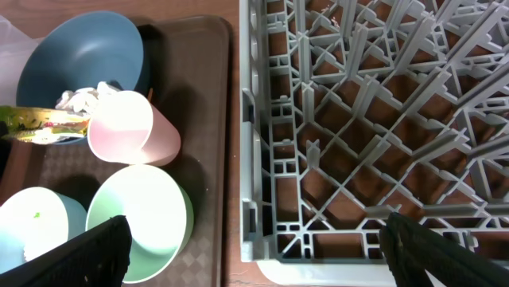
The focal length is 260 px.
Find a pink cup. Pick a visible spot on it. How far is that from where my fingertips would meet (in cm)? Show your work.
Where the fingertips would meet: pixel (251, 237), depth ~ 9.5 cm
Pink cup: pixel (133, 135), depth ~ 29.8 cm
Forward = object depth - fingertip depth = 29.8 - 9.5 = 20.3 cm
Right of the fingertips ~ -13.8 cm
Down from the fingertips ~ -4.2 cm
Total distance = sqrt(forward**2 + right**2 + down**2) = sqrt(20.3**2 + (-13.8)**2 + (-4.2)**2) = 24.9 cm
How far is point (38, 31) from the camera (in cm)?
46.4
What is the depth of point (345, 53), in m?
0.305
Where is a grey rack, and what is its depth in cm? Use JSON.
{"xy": [407, 140], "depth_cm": 27.8}
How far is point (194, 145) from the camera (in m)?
0.332
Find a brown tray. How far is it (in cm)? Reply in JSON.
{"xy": [60, 167], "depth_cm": 36.9}
